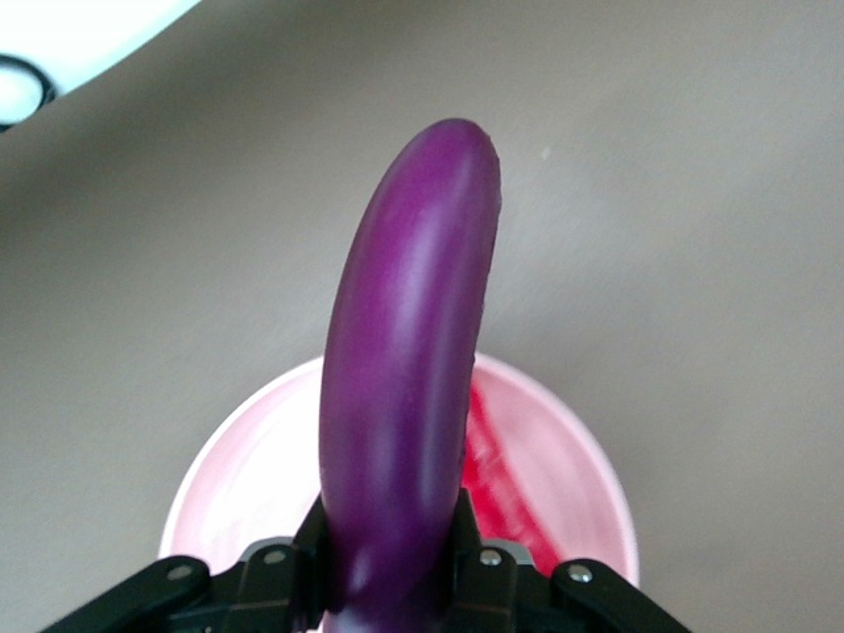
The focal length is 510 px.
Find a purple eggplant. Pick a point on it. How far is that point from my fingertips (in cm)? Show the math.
Where the fingertips would meet: at (394, 515), depth ≈ 16.4 cm
Purple eggplant: at (409, 306), depth ≈ 9.9 cm
Ahead = object depth - fingertip depth = 9.9 - 16.4 = -6.5 cm
Right of the fingertips ≈ 0.7 cm
Down from the fingertips ≈ -6.5 cm
Distance = sqrt(ahead^2 + right^2 + down^2) = sqrt((-6.5)^2 + 0.7^2 + (-6.5)^2) = 9.2 cm
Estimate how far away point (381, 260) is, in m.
0.10
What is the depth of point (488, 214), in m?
0.10
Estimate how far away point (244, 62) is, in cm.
24.3
